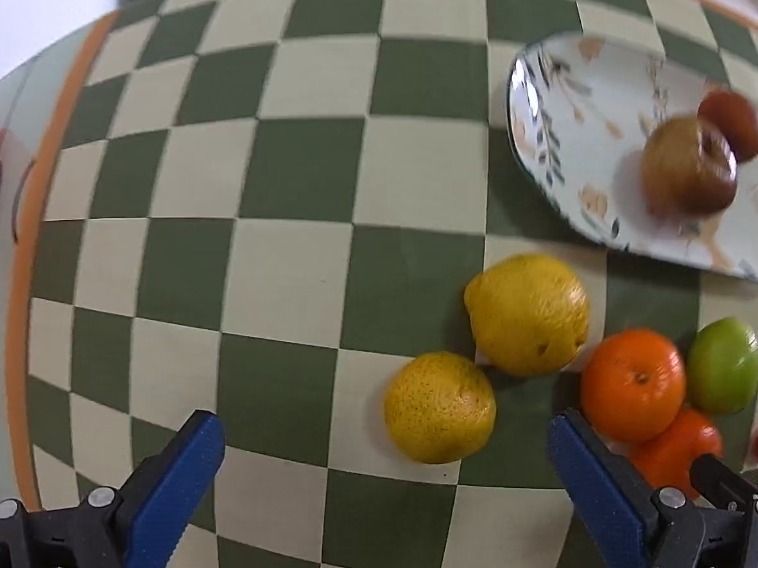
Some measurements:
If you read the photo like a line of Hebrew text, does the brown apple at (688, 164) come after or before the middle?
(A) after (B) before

(B) before

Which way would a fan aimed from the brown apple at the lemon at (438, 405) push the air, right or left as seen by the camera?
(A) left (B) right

(A) left

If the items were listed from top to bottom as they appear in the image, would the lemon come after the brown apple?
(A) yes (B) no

(A) yes

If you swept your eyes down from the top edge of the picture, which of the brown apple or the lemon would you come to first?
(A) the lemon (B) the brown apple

(B) the brown apple

